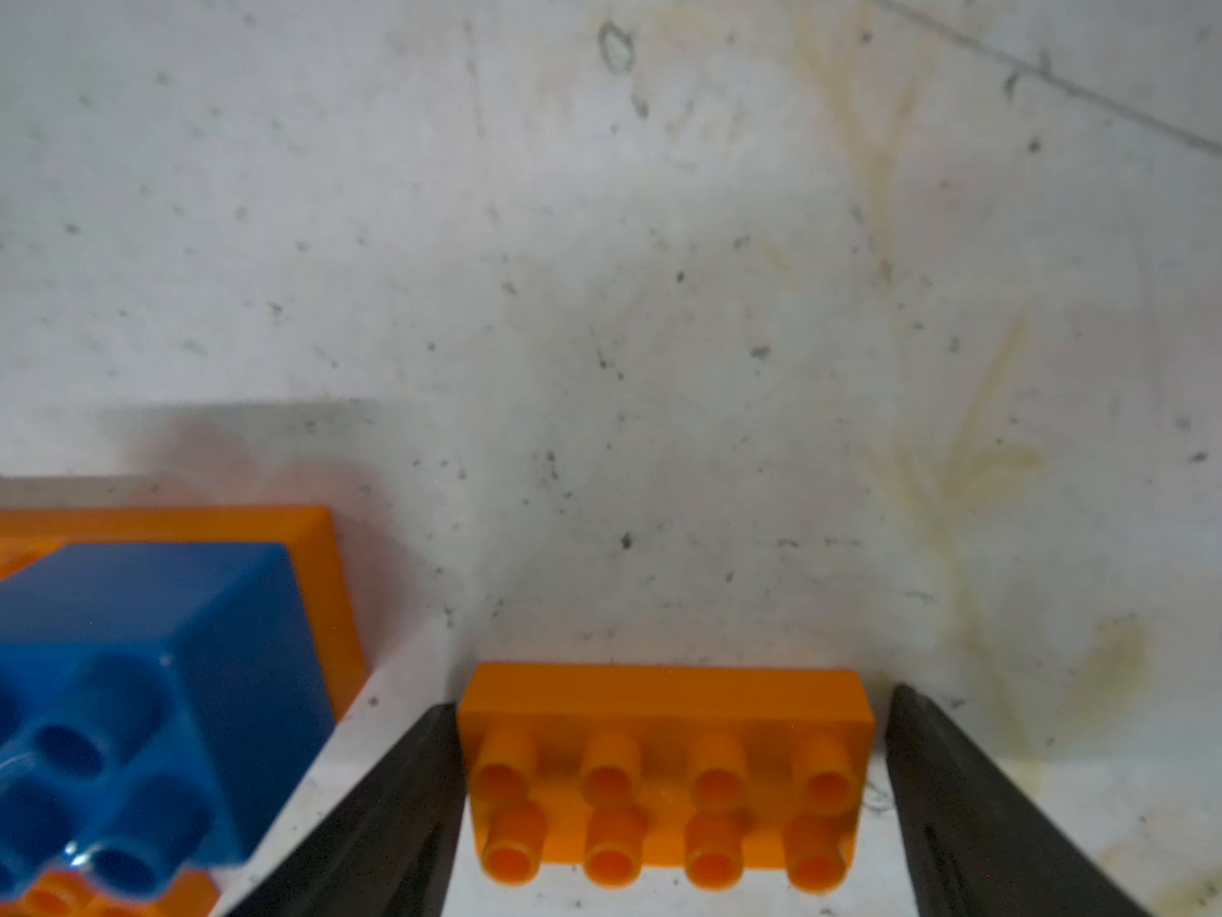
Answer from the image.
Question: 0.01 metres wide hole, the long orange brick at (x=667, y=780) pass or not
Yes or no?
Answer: no

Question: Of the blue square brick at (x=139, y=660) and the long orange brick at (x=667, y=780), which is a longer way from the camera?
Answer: Between the blue square brick at (x=139, y=660) and the long orange brick at (x=667, y=780), the one lying at greater depth is the long orange brick.

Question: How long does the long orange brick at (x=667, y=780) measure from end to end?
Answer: Along its longest axis, the long orange brick at (x=667, y=780) measures 0.060 metres.

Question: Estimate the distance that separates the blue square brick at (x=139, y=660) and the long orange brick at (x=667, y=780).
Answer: A string stretched from the blue square brick at (x=139, y=660) to the long orange brick at (x=667, y=780) would measure 0.070 metres.

